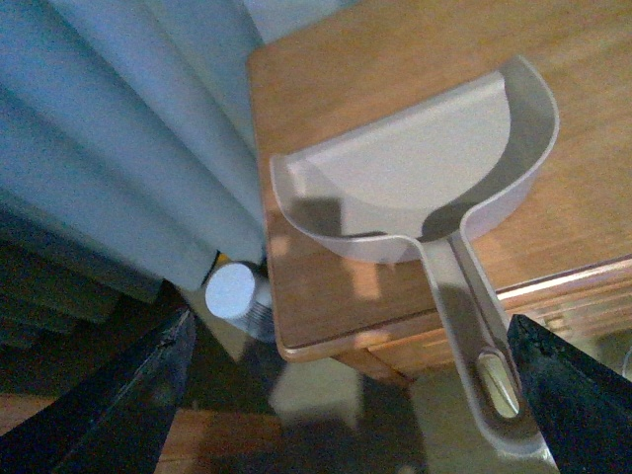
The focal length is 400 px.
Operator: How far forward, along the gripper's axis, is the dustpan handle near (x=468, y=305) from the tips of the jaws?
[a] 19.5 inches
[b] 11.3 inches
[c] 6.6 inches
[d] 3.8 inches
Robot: d
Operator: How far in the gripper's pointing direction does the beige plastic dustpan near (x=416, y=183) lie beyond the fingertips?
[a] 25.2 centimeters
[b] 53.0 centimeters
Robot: a
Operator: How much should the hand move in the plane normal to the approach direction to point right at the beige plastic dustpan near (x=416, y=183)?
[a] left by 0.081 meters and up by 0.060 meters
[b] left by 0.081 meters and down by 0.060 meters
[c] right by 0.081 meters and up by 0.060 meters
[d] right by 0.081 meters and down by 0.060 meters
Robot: d
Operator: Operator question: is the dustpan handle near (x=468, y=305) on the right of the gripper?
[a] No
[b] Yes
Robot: b
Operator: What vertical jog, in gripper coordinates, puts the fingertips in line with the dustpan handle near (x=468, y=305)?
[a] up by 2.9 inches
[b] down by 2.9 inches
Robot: b
